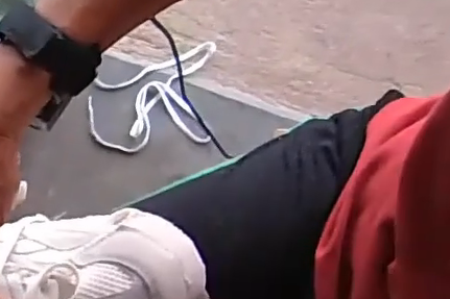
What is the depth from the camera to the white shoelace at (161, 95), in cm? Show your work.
Opposite edges: (90, 134), (208, 135)
True size parallel to the image plane ~ 19.3 cm
Size in the image = sqrt((208 - 90)**2 + (135 - 134)**2) = 118 px
Focal length ~ 620 px
Distance = focal length * true size / size in the image = 620 * 19.3 / 118 = 101.4 cm
